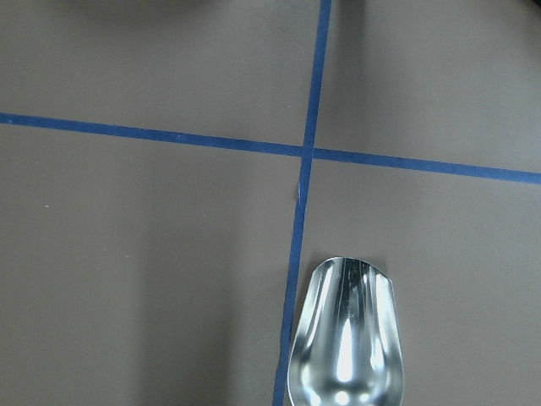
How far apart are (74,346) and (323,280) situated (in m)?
0.244

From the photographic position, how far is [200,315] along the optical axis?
1.213 feet

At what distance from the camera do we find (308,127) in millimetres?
370

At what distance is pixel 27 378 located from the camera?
0.372 m

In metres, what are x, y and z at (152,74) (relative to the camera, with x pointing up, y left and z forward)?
(0.122, 0.114, 0.374)

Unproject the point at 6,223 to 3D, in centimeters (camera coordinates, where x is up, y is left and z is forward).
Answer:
(-2.1, 25.5, 37.5)

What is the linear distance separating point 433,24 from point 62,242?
1.339 feet

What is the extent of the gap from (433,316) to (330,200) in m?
0.144

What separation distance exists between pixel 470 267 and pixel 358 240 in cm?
10.6

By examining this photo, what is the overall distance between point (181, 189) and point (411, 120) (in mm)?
226

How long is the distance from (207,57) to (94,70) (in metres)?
0.110

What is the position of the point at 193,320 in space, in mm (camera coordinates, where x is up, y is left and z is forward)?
(-112, 73, 370)

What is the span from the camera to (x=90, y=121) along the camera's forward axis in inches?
14.76

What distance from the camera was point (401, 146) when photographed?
367mm

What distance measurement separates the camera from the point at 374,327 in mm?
348

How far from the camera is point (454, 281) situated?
1.195ft

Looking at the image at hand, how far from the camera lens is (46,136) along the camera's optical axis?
376 mm

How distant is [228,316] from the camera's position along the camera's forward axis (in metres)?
0.369
